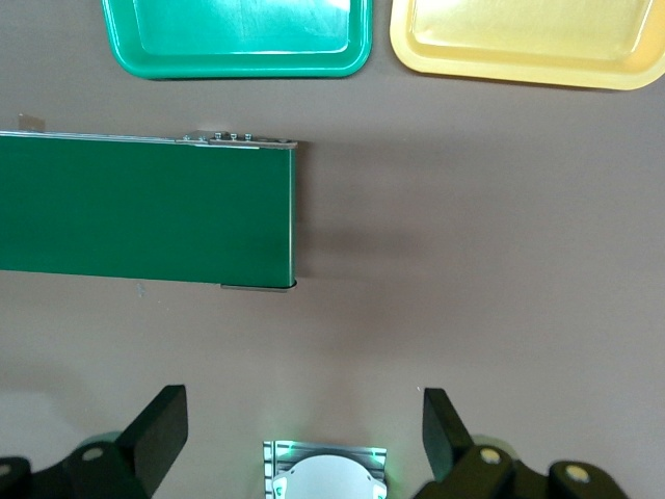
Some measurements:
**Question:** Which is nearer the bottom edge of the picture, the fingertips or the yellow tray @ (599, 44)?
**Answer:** the fingertips

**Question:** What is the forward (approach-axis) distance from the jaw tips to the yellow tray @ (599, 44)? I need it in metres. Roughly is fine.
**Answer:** 0.25 m

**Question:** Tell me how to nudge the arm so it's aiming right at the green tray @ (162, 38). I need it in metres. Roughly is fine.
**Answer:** left 0.16 m, up 0.24 m

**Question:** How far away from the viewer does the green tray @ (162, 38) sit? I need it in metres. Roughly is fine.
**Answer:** 0.40 m

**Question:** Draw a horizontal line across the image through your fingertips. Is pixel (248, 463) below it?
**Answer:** yes

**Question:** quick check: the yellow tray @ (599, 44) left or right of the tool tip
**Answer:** right

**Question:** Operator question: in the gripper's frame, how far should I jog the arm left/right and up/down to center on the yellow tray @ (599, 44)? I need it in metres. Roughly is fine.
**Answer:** right 0.27 m, up 0.23 m

